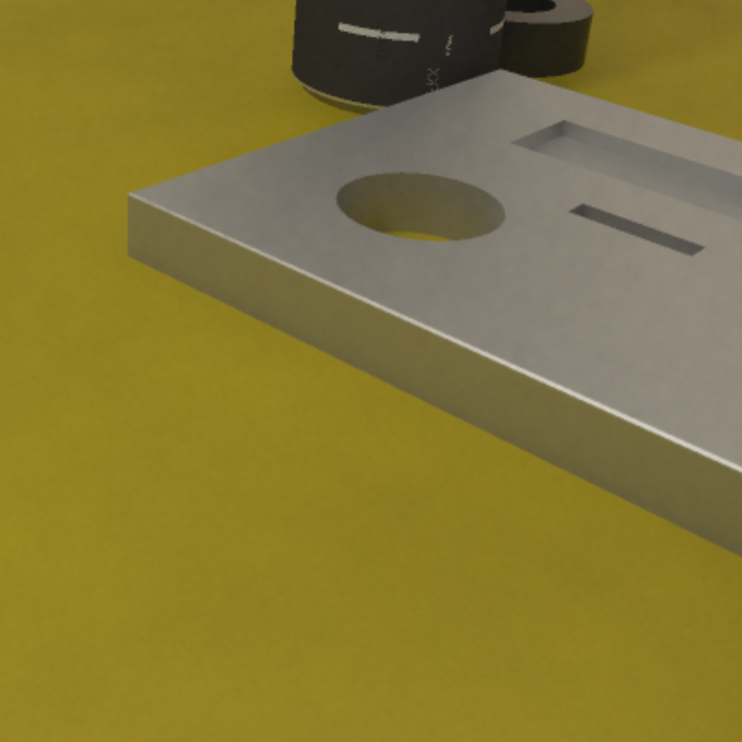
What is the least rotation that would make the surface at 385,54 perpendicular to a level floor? Roughly 0°.
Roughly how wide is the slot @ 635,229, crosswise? Roughly 0.7 cm.
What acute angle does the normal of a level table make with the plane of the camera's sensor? Roughly 31°.
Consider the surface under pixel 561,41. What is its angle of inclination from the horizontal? Roughly 90°.
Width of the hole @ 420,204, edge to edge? Roughly 3.9 cm.
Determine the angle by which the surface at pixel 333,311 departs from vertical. Roughly 0°.
